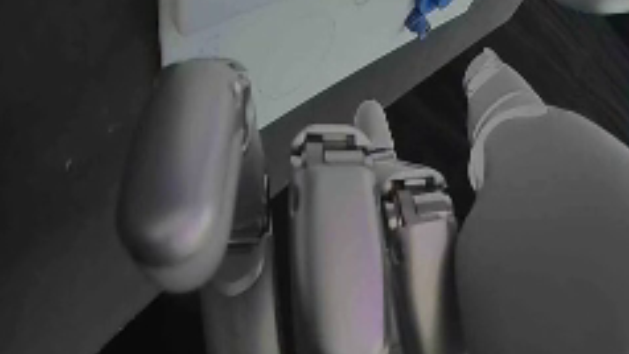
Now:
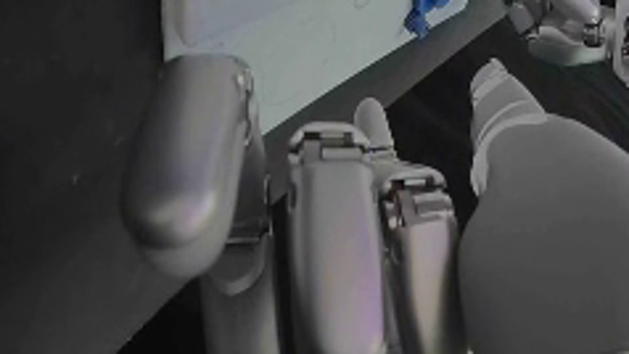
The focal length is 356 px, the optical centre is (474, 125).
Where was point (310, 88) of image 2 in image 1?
[309, 83]
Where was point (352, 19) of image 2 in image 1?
[352, 16]
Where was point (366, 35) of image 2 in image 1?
[366, 33]
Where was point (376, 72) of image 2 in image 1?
[377, 71]
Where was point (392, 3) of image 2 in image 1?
[393, 2]
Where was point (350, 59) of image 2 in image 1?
[349, 56]
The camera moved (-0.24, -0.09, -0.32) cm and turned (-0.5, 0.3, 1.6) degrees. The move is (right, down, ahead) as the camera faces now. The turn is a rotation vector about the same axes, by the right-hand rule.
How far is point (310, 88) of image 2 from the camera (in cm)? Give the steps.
In image 1: (309, 83)
Lens distortion: too large to triangulate
Estimated depth ~ 25.4 cm
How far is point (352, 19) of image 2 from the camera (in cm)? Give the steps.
In image 1: (352, 16)
Lens distortion: too large to triangulate
Estimated depth ~ 24.5 cm
